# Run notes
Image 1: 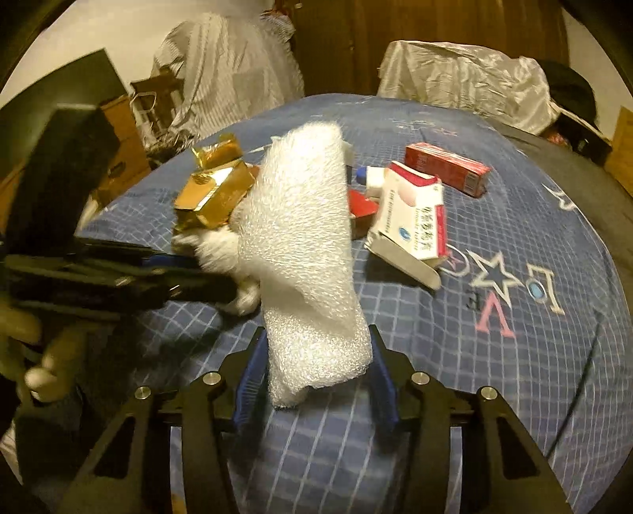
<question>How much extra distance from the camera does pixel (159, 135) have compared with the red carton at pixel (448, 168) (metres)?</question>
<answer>Pixel (159, 135) is 0.705 m farther back.</answer>
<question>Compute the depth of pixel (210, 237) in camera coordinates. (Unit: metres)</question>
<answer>Roughly 0.152 m from the viewpoint.</answer>
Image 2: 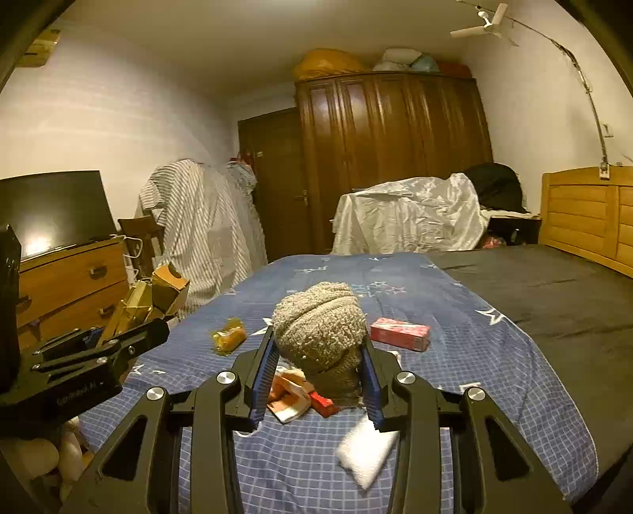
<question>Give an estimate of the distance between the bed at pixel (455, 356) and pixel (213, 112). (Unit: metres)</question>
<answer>Approximately 3.016 m.</answer>
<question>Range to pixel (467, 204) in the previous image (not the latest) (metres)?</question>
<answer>The depth is 0.228 m.</answer>
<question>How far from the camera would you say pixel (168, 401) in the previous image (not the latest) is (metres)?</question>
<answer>Its depth is about 0.067 m.</answer>
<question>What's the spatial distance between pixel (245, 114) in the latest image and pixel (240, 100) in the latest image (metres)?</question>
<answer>About 0.244 m, straight-line.</answer>
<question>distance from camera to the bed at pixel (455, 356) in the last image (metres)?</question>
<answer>Around 0.390 m.</answer>
